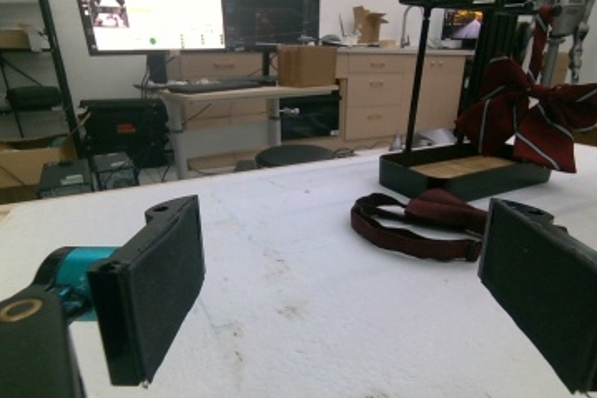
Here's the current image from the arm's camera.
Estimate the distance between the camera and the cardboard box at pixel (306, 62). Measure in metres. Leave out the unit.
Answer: 1.61
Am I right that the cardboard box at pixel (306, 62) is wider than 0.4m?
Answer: No
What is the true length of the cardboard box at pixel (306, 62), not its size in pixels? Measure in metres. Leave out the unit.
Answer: 0.26
